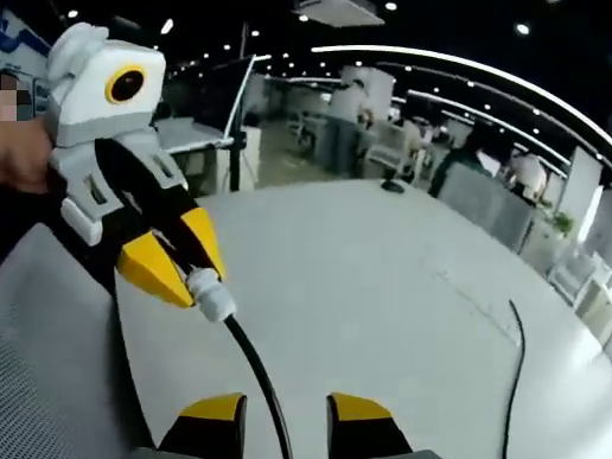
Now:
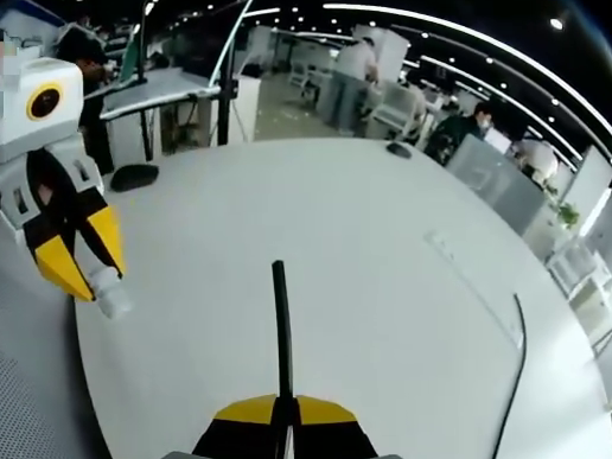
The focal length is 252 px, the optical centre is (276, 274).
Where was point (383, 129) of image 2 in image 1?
[379, 169]
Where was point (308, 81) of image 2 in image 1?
[304, 128]
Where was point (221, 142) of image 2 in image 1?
[233, 189]
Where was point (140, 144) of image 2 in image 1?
hidden
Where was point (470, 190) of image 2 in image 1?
[462, 214]
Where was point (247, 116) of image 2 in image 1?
[253, 166]
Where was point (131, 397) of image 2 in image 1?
[175, 390]
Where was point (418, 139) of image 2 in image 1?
[413, 175]
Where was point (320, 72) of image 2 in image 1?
[314, 118]
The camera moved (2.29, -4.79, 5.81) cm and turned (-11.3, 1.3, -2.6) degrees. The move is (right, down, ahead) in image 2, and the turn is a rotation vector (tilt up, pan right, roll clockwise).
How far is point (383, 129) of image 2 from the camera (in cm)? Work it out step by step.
In image 1: (379, 169)
Lens distortion: too large to triangulate
Depth ≈ 246.0 cm
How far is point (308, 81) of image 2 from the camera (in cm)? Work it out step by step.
In image 1: (304, 128)
Lens distortion: too large to triangulate
Depth ≈ 343.4 cm
